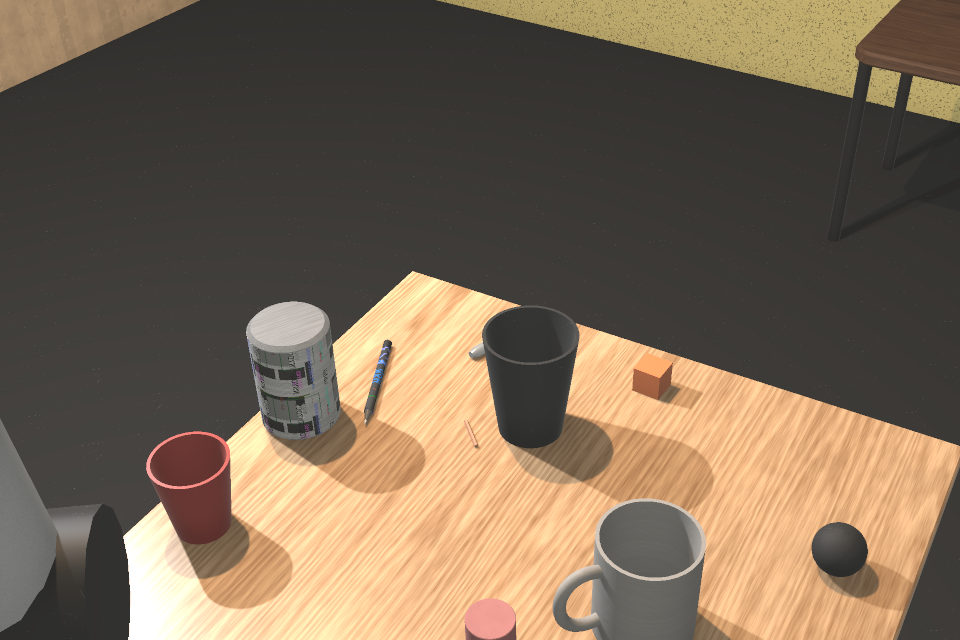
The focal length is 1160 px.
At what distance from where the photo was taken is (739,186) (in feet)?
9.346

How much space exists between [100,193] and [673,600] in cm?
239.3

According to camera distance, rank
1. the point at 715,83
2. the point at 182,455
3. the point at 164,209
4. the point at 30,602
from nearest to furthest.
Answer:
the point at 30,602 < the point at 182,455 < the point at 164,209 < the point at 715,83

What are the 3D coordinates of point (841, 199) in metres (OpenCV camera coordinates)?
(0.800, -0.267, 2.577)

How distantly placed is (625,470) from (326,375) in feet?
0.919

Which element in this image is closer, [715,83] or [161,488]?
[161,488]

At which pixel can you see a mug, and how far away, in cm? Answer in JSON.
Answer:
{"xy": [644, 552], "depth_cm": 90.5}

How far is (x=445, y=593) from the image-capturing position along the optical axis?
3.038 feet

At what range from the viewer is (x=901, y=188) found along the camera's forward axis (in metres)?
2.822

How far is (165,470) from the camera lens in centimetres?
97.0

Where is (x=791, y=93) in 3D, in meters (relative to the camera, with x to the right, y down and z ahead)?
(0.869, -0.632, 3.246)

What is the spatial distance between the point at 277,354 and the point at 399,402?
0.497 feet

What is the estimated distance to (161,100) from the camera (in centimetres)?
330.9

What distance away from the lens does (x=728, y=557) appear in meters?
0.949

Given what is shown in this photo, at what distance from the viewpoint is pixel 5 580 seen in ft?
2.015

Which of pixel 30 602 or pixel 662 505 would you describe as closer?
pixel 30 602

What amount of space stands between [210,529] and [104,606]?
283 mm

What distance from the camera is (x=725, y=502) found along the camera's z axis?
99.8 cm
